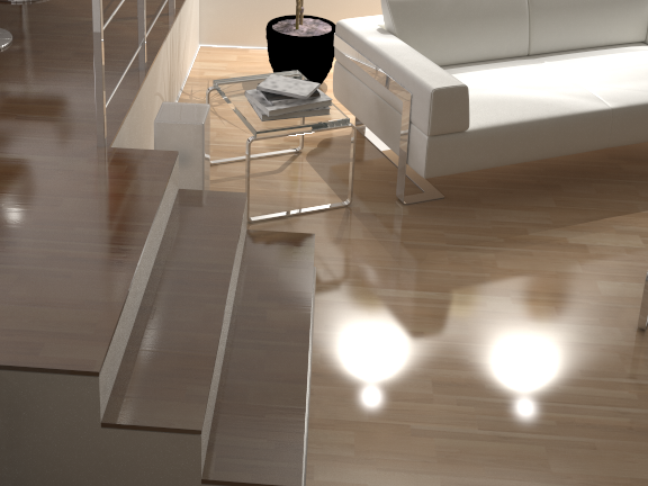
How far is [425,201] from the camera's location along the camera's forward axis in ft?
13.8

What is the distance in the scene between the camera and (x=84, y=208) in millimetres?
3126

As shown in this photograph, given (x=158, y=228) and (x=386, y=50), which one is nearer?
(x=158, y=228)

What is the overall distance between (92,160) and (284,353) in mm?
968

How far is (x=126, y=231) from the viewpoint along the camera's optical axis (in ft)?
9.92

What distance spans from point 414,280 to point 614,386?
775 mm

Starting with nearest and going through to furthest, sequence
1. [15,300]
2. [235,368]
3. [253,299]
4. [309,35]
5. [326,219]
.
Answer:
[15,300]
[235,368]
[253,299]
[326,219]
[309,35]

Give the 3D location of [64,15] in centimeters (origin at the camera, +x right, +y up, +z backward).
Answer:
(-128, 111, -472)

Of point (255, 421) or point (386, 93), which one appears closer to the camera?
point (255, 421)

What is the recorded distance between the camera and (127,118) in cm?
378

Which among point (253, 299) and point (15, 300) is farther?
point (253, 299)

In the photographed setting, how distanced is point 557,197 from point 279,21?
69.5 inches

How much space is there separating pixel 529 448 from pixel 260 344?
0.82m

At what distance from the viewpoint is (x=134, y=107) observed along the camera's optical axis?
390cm

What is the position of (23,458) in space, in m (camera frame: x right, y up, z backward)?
(-0.76, -0.53, -2.62)

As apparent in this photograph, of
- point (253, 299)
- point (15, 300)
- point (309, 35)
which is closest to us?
point (15, 300)

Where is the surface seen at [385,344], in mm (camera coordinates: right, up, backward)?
(197, -320, -3387)

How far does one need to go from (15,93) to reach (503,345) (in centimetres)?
208

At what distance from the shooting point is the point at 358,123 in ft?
15.8

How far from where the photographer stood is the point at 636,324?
3566mm

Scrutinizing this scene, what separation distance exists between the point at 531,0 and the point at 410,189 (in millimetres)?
1117

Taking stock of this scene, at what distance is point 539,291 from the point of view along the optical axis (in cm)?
370

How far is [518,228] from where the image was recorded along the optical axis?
160 inches
